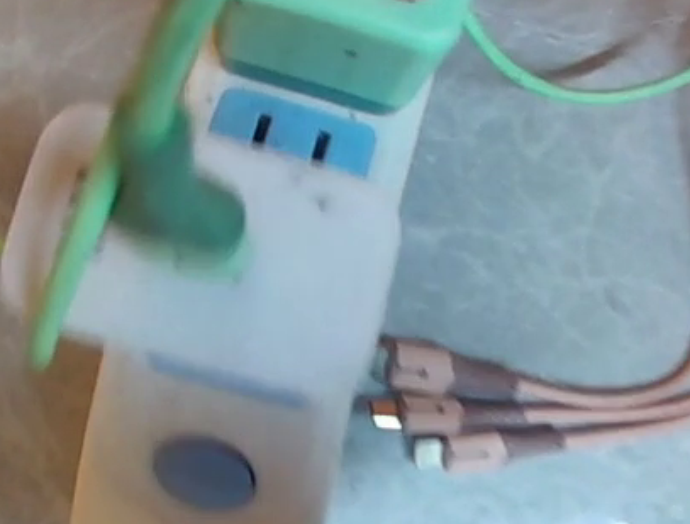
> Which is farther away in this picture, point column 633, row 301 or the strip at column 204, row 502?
point column 633, row 301
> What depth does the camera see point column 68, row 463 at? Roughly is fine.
6 inches
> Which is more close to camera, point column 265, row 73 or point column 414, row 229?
point column 265, row 73
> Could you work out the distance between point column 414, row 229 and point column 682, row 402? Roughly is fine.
3 inches
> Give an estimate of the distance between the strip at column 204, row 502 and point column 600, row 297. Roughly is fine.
4 inches
